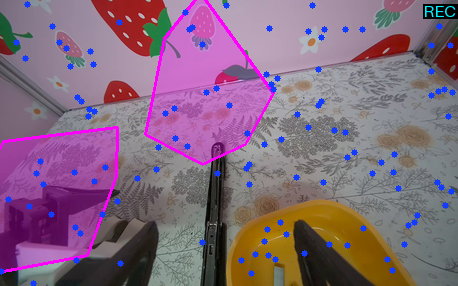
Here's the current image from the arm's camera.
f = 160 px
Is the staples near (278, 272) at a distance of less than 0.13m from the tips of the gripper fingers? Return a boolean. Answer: false
